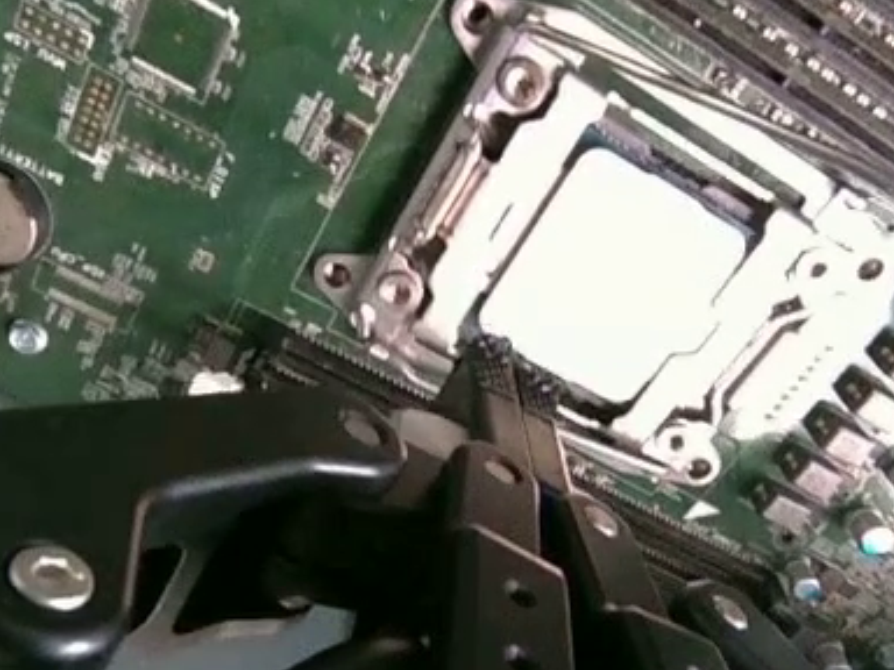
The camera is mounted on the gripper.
Does a 2 centimetres opening suffice to grasp the cpu located at (x=625, y=264) across its width? no
How far back from the lens is the cpu located at (x=625, y=264) (cm)? Looks like 18.0 centimetres.
